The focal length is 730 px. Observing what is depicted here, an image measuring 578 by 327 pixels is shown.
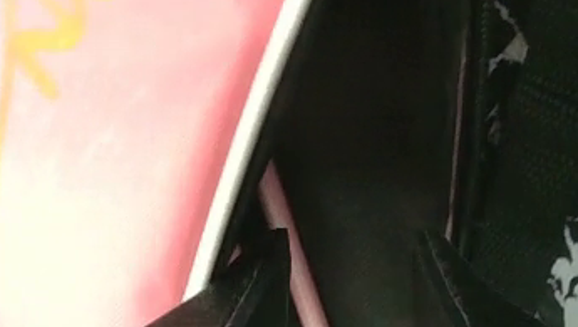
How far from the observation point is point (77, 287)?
0.139 metres

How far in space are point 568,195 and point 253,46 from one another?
8.0 centimetres

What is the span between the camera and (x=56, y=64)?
12.3 cm

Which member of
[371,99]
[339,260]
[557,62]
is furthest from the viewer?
[339,260]

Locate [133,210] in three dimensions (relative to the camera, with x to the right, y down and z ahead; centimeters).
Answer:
(-2.6, 0.8, 12.7)

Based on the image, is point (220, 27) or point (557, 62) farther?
point (557, 62)

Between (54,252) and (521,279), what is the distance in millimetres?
103

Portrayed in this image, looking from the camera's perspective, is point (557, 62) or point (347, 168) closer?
point (557, 62)

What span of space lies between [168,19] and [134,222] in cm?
3.7

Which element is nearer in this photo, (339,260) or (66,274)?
(66,274)

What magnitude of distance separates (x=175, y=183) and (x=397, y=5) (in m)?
0.065

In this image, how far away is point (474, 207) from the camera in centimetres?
16.7

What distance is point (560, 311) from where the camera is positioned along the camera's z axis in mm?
164

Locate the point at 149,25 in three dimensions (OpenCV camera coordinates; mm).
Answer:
(-21, -21, 112)

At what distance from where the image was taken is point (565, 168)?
0.146 meters

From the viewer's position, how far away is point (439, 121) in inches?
6.35

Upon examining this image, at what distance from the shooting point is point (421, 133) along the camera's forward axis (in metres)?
0.166

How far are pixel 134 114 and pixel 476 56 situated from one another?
0.071 meters

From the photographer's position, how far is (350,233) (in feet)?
0.637

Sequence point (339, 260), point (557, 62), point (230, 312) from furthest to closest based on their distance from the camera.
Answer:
point (339, 260) > point (557, 62) > point (230, 312)

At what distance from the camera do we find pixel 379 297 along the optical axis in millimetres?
199

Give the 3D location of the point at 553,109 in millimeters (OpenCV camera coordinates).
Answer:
(54, -11, 142)

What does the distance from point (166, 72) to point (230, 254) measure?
1.27 inches
